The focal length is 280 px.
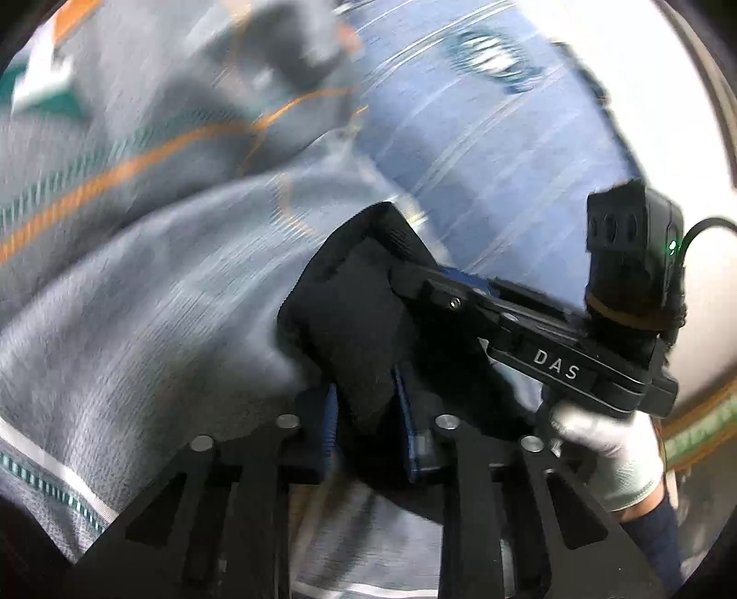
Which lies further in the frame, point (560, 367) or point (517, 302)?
point (517, 302)

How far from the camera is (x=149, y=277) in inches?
4.09

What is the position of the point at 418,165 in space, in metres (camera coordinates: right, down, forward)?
(0.081, -0.206, 0.388)

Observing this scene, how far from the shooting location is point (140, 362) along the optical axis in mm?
90

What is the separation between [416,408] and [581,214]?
1.756 ft

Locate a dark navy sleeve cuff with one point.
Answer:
(657,530)

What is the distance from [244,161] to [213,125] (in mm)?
50

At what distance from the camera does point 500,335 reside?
12.2cm

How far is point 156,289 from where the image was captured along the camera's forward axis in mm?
107

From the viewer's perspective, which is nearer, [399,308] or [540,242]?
[399,308]

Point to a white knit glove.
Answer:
(608, 449)

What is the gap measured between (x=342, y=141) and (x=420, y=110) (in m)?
0.137

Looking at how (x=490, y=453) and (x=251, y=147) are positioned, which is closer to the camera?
(x=490, y=453)

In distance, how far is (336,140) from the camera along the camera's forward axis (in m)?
0.309

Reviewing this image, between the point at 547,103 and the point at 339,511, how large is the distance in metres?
0.590

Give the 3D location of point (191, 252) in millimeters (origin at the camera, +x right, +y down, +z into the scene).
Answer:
(-91, -26, 127)

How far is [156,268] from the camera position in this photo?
0.353ft

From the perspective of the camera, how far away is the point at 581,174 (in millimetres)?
368

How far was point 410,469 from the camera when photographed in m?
0.067
